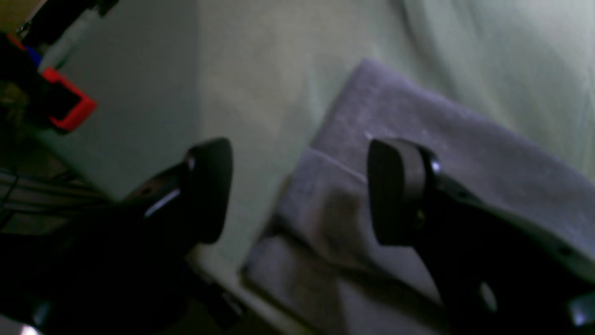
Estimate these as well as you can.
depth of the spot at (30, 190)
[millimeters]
456 mm
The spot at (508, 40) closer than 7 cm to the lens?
nope
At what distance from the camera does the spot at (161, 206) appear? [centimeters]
6.9 cm
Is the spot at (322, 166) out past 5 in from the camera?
yep
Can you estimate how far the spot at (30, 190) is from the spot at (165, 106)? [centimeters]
49.7 cm
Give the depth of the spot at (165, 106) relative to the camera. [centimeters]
18.0 cm
